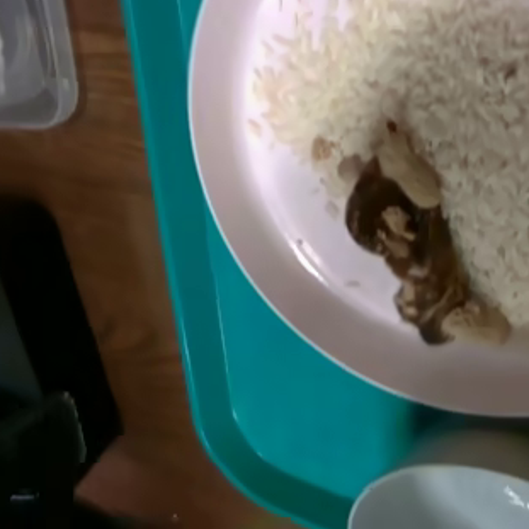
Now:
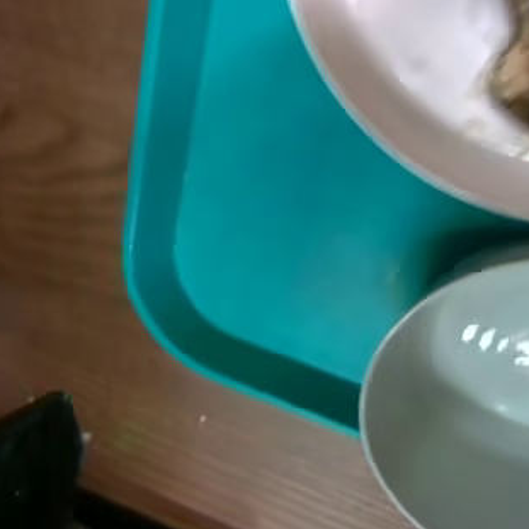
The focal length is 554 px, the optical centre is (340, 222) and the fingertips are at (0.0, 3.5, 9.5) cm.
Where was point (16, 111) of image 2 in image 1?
[117, 320]
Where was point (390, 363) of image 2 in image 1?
[368, 516]
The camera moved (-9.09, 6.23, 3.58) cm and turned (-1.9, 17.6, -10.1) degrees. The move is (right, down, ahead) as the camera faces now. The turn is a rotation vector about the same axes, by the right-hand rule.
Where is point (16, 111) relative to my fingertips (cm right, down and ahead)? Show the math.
Same point in image 1: (117, 320)
Lens distortion: small
Without the rotation = (117, 320) rotated by (1.9, -17.6, 10.1) degrees = (-131, 254)
Disparity in x = -131 - 16 = -147 px
Pixels from centre = -131 - 340 = -471 px
Depth = (focal length * move right - pixels from centre * move ahead) / disparity = (554 * (-9.09) - (-471) * 3.58) / (-147) = (-5035.86 - (-1686.18)) / (-147) = -3349.68 / (-147) = 22.8 cm
Right of the camera: about -13.5 cm
Down from the camera: about -4.6 cm
Offset = (right, down, depth) - fingertips = (-13.5, -4.6, 22.8) - (0.0, 3.5, 9.5) = (-13.5, -8.1, 13.3) cm
Between the fingers? no
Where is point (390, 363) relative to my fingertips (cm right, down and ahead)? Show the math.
Same point in image 1: (368, 516)
Lens distortion: small
Without the rotation = (368, 516) rotated by (1.9, -17.6, 10.1) degrees = (143, 491)
Disparity in x = 143 - 390 = -247 px
Pixels from centre = 143 - 340 = -197 px
Depth = (focal length * move right - pixels from centre * move ahead) / disparity = (554 * (-9.09) - (-197) * 3.58) / (-247) = (-5035.86 - (-705.26)) / (-247) = -4330.6 / (-247) = 17.5 cm
Right of the camera = (x - centre x) * depth / focal length = (390 - 340) * 17.5 / 554 = 1.6 cm
Down from the camera = (y - centre y) * depth / focal length = (363 - 222) * 17.5 / 554 = 4.5 cm
Offset = (right, down, depth) - fingertips = (1.6, 4.5, 17.5) - (0.0, 3.5, 9.5) = (1.6, 1.0, 8.0) cm
Between the fingers? no
